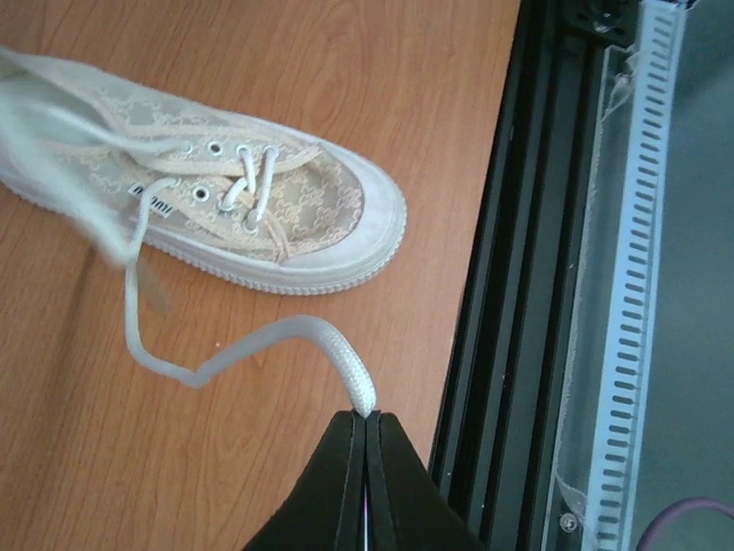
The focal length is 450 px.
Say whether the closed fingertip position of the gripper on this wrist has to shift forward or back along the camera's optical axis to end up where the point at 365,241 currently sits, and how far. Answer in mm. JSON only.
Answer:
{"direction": "forward", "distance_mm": 164}

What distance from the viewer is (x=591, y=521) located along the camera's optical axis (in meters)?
0.316

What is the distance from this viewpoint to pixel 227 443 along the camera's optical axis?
0.277 metres

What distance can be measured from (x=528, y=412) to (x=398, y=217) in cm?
17.2

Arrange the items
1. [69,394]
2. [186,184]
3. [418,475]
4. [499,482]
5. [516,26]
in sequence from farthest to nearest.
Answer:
[516,26]
[499,482]
[69,394]
[186,184]
[418,475]

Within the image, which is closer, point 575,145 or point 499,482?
point 499,482

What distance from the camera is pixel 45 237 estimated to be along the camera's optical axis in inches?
10.75

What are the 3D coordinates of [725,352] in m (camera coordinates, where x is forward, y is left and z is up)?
(0.310, -0.253, -0.052)

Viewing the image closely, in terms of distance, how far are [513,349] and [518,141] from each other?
0.532ft

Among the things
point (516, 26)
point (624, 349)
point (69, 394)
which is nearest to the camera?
point (69, 394)

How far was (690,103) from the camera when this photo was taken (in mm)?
376

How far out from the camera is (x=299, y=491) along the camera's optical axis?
0.207 feet

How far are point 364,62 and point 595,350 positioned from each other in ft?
0.909

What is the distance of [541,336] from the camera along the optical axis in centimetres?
33.0

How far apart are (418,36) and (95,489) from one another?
37.8 cm

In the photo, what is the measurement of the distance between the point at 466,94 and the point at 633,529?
0.346m

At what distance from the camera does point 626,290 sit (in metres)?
0.349

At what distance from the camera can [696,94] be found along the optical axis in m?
0.374

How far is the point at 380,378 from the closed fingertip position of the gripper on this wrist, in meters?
0.209

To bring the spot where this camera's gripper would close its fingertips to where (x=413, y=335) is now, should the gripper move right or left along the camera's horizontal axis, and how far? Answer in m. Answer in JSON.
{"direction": "right", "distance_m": 0.034}

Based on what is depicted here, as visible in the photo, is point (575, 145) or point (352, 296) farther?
point (575, 145)

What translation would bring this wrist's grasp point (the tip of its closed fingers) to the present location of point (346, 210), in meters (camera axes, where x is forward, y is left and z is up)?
(0.168, 0.010, 0.074)

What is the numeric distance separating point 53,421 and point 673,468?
41.3 centimetres

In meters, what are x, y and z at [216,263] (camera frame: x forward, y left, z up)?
(0.264, 0.086, 0.009)

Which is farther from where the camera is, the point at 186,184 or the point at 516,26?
the point at 516,26

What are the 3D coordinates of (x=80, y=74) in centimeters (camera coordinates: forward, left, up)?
(22.9, 14.5, 10.5)

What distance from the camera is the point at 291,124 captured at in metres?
0.314
